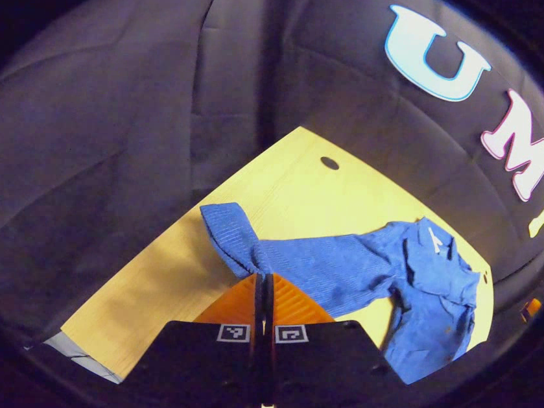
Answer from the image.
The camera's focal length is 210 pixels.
Q: Kindly provide the distance between the spot at pixel (x=338, y=329) and the spot at pixel (x=130, y=84). Report lengths in centimeters.
A: Approx. 60.5 centimetres
Q: Need to know how much deeper the spot at pixel (x=423, y=175) is than the spot at pixel (x=338, y=329). Report lengths in centimeters.
A: Approx. 45.6 centimetres
Q: Estimate the real-world distance between the spot at pixel (x=423, y=175) and the spot at pixel (x=236, y=81). Report lengths in centimeters.
A: Approx. 68.0 centimetres
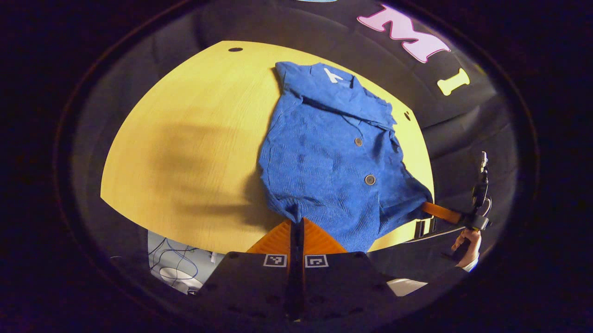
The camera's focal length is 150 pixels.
Q: Kindly provide the distance between the spot at pixel (x=284, y=190) and the spot at pixel (x=270, y=100). Report lengths in centimeters.
A: Approx. 23.7 centimetres
Q: Need to know how much deeper the spot at pixel (x=284, y=190) is than the spot at pixel (x=319, y=236). Report lengths in centimeters.
A: Approx. 12.2 centimetres
Q: Estimate the real-world distance between the spot at pixel (x=319, y=236) and the spot at pixel (x=285, y=236). Report lengths in centimeters.
A: Approx. 2.8 centimetres
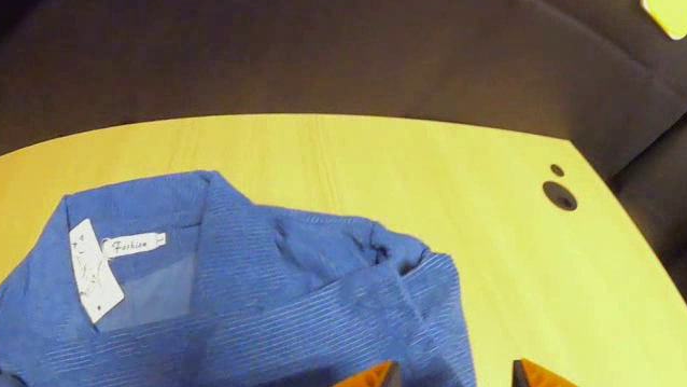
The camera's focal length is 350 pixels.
Q: Kindly provide the distance between the spot at pixel (x=641, y=161) and the spot at pixel (x=611, y=83). Report lengths in centimeters.
A: Approx. 30.8 centimetres
Q: Need to know how much deeper the spot at pixel (x=305, y=177) is than the spot at pixel (x=481, y=266). Report lengths in centimeters.
A: Approx. 4.1 centimetres
Q: Estimate the real-world distance between the spot at pixel (x=575, y=75) and the spot at pixel (x=481, y=266). Report lengths in centimeters.
A: Approx. 30.0 centimetres
